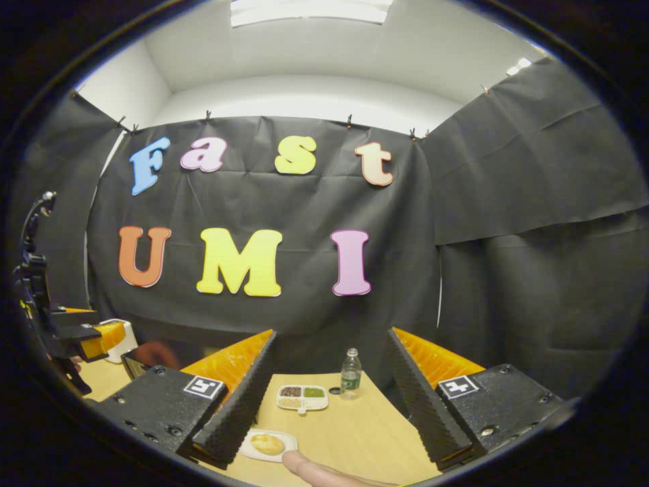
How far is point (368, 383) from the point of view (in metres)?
0.651

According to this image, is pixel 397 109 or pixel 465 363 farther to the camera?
pixel 397 109

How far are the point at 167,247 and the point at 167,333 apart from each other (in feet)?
1.380

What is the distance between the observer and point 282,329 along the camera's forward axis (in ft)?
2.776

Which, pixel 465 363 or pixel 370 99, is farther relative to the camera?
pixel 370 99

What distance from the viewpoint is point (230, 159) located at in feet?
3.112

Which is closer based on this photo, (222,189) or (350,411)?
(350,411)

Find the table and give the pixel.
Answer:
[353, 433]

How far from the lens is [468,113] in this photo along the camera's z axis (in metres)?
0.734

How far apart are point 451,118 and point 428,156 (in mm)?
334

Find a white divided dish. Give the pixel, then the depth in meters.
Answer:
(302, 397), 0.547 meters

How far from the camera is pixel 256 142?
1.004 metres

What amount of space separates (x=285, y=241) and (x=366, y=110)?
1.218 metres

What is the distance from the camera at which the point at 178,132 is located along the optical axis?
87.2cm

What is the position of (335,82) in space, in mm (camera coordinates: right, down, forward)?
(86, -1576, 1389)

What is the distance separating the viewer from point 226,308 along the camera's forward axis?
798mm

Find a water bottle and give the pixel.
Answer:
[351,373]

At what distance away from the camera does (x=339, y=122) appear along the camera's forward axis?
115.5cm

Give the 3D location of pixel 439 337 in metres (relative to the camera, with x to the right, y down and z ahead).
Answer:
(0.567, 0.525, 0.881)

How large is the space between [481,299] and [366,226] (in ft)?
2.105

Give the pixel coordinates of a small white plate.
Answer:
[253, 452]
